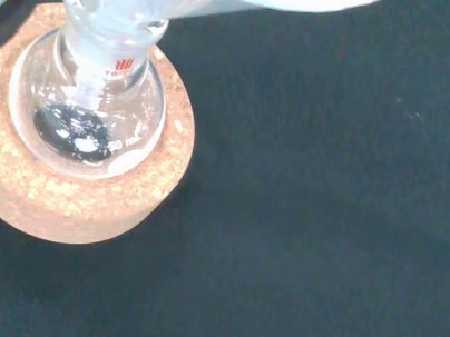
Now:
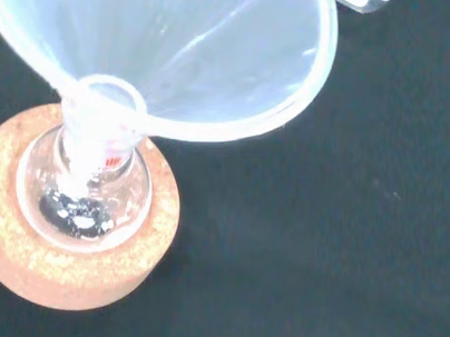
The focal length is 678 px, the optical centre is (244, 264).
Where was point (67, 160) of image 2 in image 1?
[72, 69]
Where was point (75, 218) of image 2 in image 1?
[76, 140]
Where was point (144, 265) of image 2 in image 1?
[158, 194]
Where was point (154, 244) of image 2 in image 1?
[168, 170]
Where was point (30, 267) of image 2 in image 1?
[30, 196]
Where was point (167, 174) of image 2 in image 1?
[179, 89]
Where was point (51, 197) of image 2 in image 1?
[52, 113]
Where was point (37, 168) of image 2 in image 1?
[32, 79]
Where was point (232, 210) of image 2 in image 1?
[245, 131]
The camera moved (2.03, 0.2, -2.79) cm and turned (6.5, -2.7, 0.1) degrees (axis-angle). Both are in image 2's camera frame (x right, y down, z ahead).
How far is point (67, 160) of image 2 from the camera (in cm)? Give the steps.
In image 1: (72, 69)
Lens distortion: small
With the camera's turn undone = (72, 69) rotated by (-6.5, 2.7, -0.1) degrees = (109, 152)
Shift in x = 109 - 67 = 42 px
Pixels from centre = 109 - 244 = -135 px
Depth = (focal length * move right - pixels from centre * move ahead) / shift = (678 * 2.03 - (-135) * (-2.79)) / 42 = (1376.34 - 376.65) / 42 = 999.69 / 42 = 23.8 cm
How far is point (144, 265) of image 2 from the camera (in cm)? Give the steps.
In image 1: (158, 194)
Lens distortion: small
With the camera's turn undone = (158, 194) rotated by (-6.5, 2.7, -0.1) degrees = (191, 271)
Shift in x = 191 - 144 = 47 px
Pixels from centre = 191 - 244 = -53 px
Depth = (focal length * move right - pixels from centre * move ahead) / shift = (678 * 2.03 - (-53) * (-2.79)) / 47 = (1376.34 - 147.87) / 47 = 1228.47 / 47 = 26.1 cm
